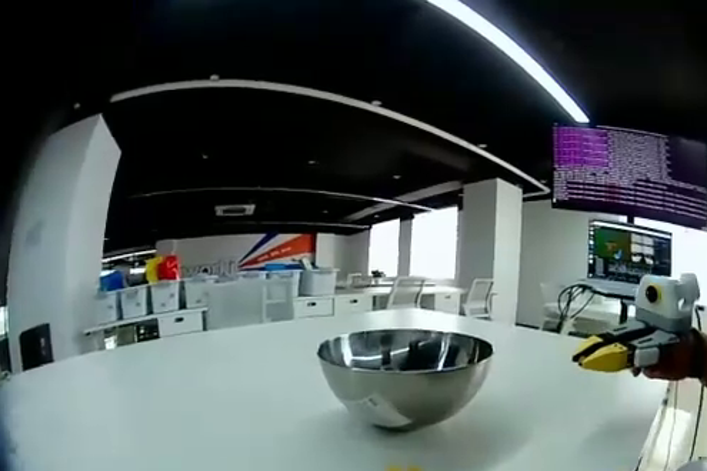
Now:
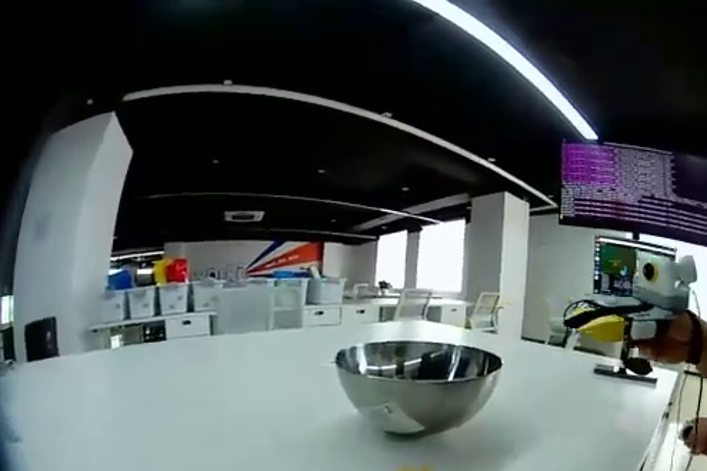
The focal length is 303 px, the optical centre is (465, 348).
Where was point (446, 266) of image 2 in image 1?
[439, 253]
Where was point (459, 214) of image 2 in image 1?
[451, 201]
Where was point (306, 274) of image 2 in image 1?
[298, 266]
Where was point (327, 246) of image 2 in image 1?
[320, 237]
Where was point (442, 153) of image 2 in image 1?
[432, 140]
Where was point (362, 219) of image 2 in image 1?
[353, 208]
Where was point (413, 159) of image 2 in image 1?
[404, 147]
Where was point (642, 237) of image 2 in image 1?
[636, 221]
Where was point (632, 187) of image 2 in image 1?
[626, 170]
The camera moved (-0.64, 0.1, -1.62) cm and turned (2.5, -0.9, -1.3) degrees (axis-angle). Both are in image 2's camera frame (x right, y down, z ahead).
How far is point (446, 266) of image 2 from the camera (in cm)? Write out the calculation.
Match in image 1: (439, 253)
Lens distortion: small
Corrected for the turn = (439, 253) rotated by (-2.5, 0.9, 1.3) degrees = (446, 267)
Disparity in y = 267 - 266 = 1 px, too small to triangulate
Depth ≈ 558.8 cm
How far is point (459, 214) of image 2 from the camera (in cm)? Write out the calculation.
Match in image 1: (451, 201)
Lens distortion: too large to triangulate
Depth ≈ 533.3 cm
